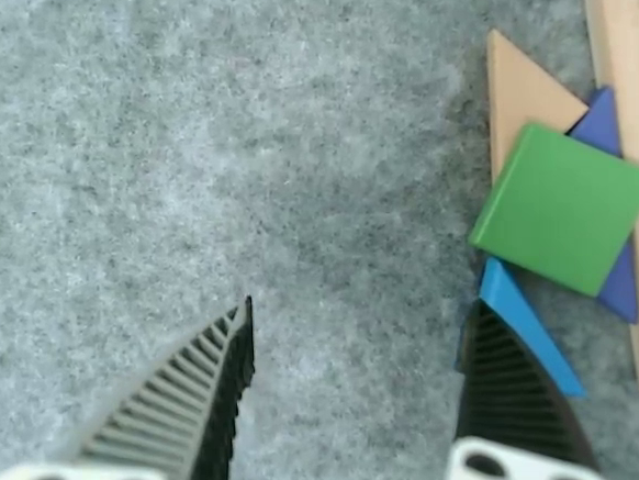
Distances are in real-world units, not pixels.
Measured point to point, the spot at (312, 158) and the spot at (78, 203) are 0.074 m apart.
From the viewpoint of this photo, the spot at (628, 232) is 0.133 m away.
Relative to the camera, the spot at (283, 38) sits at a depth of 0.144 m.
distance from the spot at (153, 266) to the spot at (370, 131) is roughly 0.078 m
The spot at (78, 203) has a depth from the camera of 0.153 m.
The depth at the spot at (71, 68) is 0.152 m.
